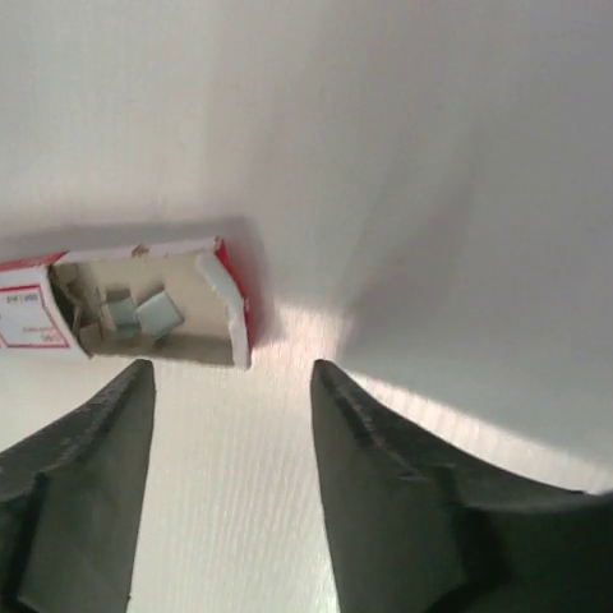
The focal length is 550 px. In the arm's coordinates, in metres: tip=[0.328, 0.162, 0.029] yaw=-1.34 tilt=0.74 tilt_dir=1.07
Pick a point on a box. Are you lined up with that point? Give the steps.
Box: at (144, 300)
Where the gripper would land if it went straight down: (269, 341)
Error right in the image ≈ -0.048 m
Error up in the image ≈ 0.003 m
Image right, in the arm's axes = (cos(yaw), sin(yaw)) = (cos(-1.34), sin(-1.34)) = (0.229, -0.973)
Image up, in the arm's axes = (-sin(yaw), cos(yaw)) = (0.973, 0.229)
Move = error right * image right + error up * image up = -0.048 * (0.229, -0.973) + 0.003 * (0.973, 0.229) = (-0.008, 0.047) m
New position = tip + move = (0.328, 0.162) + (-0.008, 0.047) = (0.320, 0.209) m
Distance to move = sqrt((-0.008)^2 + 0.047^2) = 0.048 m
Lined up (within 0.02 m)? 0.048 >= 0.02, so no
